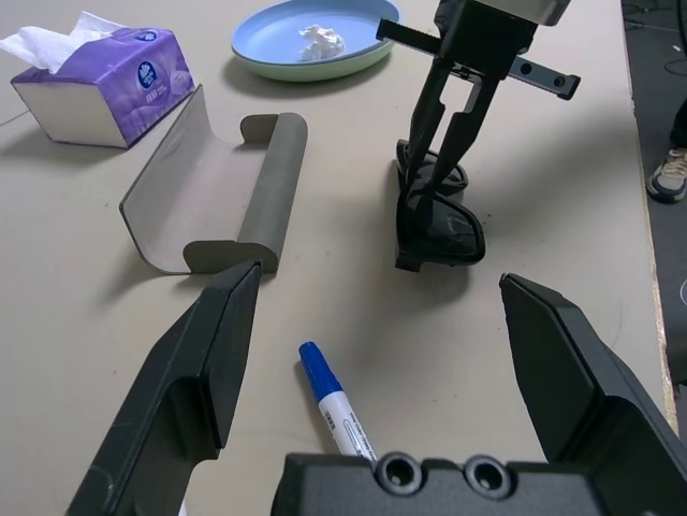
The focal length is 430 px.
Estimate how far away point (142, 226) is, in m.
0.258
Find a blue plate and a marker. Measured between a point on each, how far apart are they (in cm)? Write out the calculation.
Blue plate: at (268, 43), depth ≈ 51.0 cm
Marker: at (347, 430), depth ≈ 18.7 cm
Offset in the image plane ≈ 35.1 cm
Depth offset = 51.0 - 18.7 = 32.3 cm
Total distance = √(offset in the image plane² + depth offset²) = √(35.1² + 32.3²) = 47.7 cm
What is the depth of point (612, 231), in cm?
27.5
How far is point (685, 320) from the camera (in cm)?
41.8
